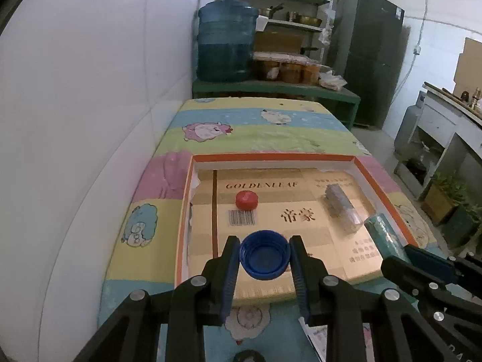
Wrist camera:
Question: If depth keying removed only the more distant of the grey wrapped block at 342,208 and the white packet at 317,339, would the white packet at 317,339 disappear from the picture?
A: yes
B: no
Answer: B

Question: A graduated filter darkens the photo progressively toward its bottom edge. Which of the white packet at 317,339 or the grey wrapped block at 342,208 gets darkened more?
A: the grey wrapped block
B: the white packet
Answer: B

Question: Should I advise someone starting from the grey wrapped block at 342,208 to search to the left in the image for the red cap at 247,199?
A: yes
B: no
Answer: A

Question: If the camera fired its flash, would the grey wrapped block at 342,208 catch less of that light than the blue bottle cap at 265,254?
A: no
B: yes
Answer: B

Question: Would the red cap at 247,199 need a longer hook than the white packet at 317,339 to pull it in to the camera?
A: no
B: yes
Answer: B

